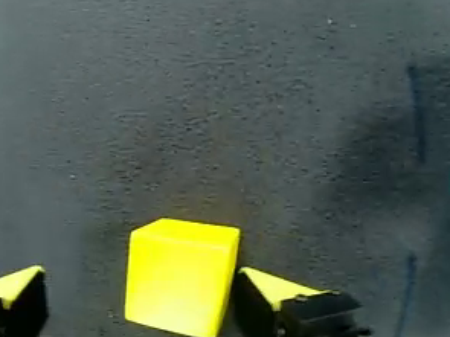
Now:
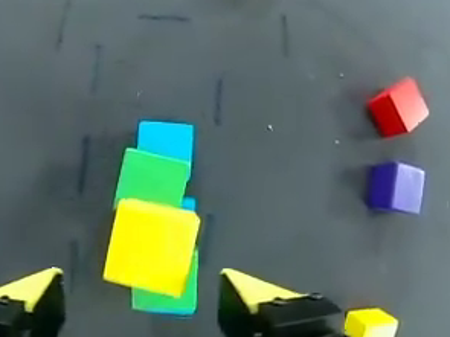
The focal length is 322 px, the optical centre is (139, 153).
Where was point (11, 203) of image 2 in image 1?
[298, 208]
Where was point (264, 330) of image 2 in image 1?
on the gripper
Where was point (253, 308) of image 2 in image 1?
on the gripper
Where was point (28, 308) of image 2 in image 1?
on the gripper
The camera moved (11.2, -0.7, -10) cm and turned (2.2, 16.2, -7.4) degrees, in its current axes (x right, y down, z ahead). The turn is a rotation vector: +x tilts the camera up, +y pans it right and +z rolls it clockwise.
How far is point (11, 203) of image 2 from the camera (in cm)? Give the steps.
Match in image 1: (298, 208)
Lens distortion: too large to triangulate
Depth by eye ≈ 21.1 cm
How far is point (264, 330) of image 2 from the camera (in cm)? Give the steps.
Match in image 1: it moves with the camera, so can't triangulate
Depth by eye ≈ 6.9 cm
